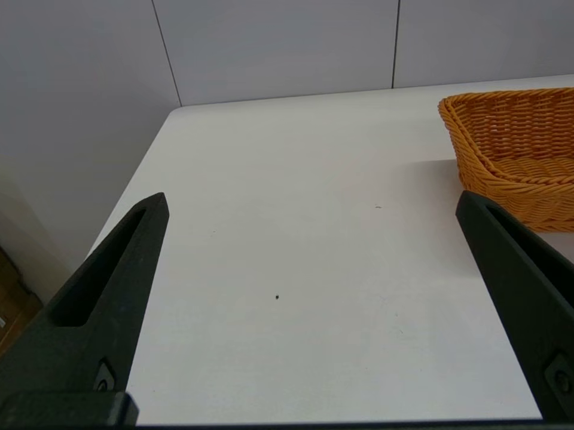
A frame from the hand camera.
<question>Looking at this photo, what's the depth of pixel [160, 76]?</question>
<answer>0.703m</answer>
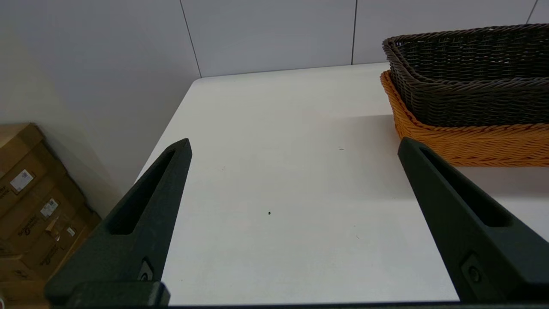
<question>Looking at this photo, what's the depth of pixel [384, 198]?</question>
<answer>0.372m</answer>
